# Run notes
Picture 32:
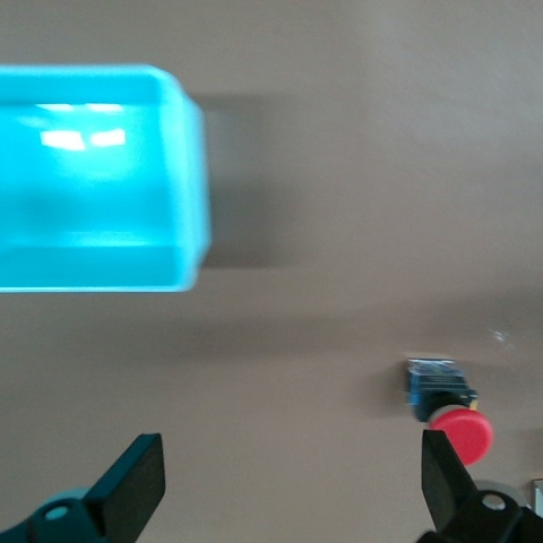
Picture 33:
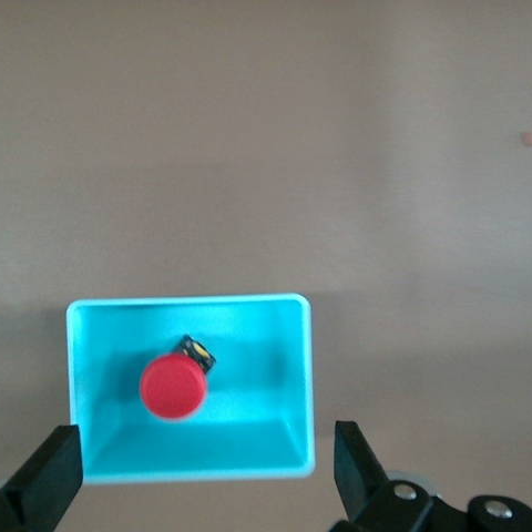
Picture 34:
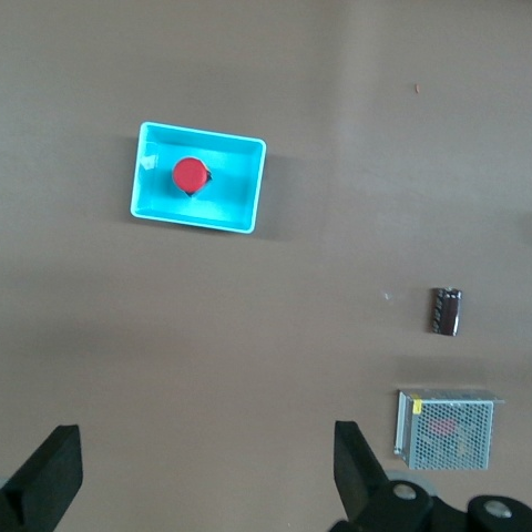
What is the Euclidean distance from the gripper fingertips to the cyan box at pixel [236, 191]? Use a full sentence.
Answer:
The cyan box at pixel [236, 191] sits 43.2 centimeters from the gripper's fingertips.
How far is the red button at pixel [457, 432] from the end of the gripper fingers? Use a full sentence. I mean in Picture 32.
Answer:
The red button at pixel [457, 432] is located 12.8 centimeters from the end effector's fingertips.
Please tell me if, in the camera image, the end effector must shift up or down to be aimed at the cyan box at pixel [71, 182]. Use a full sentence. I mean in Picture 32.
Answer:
To line up on the cyan box at pixel [71, 182], the camera view shows the gripper should go up.
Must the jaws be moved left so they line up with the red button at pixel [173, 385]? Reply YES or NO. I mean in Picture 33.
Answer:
YES
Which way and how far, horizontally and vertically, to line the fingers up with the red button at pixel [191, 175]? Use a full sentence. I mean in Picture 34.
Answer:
To face the red button at pixel [191, 175] head-on, the hand should translate 4.2 centimeters left and 14.1 centimeters up.
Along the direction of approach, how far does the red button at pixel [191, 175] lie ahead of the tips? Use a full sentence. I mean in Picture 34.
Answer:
Along the gripper's pointing direction, the red button at pixel [191, 175] lies ahead of the fingertips by 33.3 centimeters.
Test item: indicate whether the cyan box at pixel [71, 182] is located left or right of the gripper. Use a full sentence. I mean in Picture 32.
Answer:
To bring the tool in line with the cyan box at pixel [71, 182], nudge it left.
